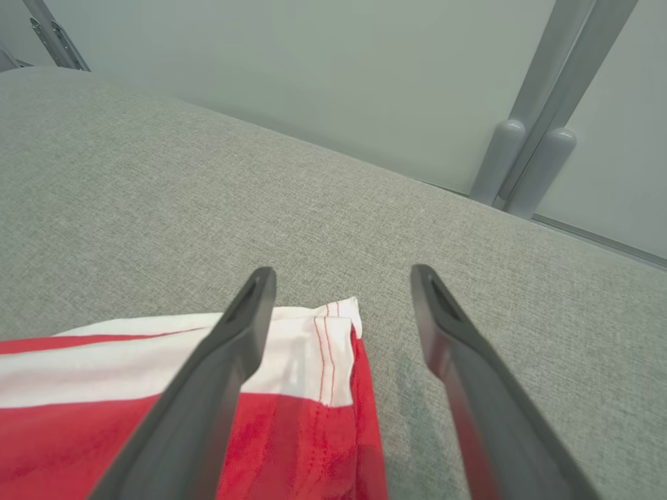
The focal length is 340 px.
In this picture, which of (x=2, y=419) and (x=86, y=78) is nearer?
(x=2, y=419)

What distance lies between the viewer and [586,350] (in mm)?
164

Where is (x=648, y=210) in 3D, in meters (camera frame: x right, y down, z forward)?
(0.428, -0.053, 0.455)

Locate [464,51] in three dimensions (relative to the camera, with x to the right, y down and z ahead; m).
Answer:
(0.157, -0.237, 0.404)

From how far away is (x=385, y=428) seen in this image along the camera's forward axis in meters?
0.146

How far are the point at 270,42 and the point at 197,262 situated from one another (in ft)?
1.475

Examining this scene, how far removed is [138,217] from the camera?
21.9 cm

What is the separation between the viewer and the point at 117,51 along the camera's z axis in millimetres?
680

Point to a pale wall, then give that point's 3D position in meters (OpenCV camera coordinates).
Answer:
[302,77], at (-0.048, -0.273, 0.536)

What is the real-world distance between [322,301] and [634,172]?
47.5 centimetres

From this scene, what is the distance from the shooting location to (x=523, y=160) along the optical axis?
47.7 cm

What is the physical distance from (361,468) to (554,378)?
98mm

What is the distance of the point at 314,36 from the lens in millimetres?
473

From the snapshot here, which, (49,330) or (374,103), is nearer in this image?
(49,330)

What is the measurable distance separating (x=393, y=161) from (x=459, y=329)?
535 mm

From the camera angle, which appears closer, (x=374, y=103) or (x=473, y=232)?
(x=473, y=232)

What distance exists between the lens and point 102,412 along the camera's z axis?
0.136 meters

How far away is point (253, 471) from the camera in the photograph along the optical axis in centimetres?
12.9
